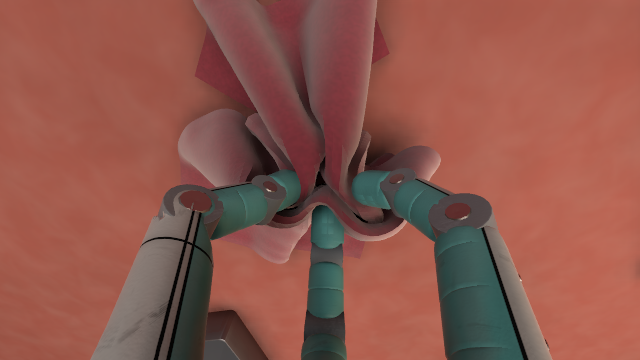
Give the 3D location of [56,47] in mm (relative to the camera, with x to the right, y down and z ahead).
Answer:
(-224, -113, 206)

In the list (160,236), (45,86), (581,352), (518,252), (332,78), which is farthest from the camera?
(581,352)

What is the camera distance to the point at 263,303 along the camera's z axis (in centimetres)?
36.4

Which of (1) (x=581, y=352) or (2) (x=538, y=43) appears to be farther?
(1) (x=581, y=352)

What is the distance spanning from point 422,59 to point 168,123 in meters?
0.237

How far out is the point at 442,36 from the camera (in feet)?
0.620

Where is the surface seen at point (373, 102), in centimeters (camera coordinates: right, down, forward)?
(4.8, -6.9, 21.5)

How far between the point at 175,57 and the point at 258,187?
0.587ft

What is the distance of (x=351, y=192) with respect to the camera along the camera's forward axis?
130 mm

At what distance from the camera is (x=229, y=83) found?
20.8 cm

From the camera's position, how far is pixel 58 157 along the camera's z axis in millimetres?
258

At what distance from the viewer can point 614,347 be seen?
1.238 ft

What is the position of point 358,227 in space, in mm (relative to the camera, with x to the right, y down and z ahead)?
(19, 23, 119)

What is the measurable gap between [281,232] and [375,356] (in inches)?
13.11

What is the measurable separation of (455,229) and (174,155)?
0.265 metres

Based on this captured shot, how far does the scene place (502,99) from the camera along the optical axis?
0.209m

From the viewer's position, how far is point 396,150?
0.236 m

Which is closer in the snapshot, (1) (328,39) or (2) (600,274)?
(1) (328,39)

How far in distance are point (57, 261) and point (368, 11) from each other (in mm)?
491

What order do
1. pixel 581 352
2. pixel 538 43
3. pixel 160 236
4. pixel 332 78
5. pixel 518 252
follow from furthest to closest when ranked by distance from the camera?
pixel 581 352 > pixel 518 252 > pixel 538 43 > pixel 332 78 > pixel 160 236

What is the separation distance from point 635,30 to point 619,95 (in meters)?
0.049

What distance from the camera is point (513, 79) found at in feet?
0.661

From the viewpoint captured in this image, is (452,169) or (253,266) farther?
(253,266)
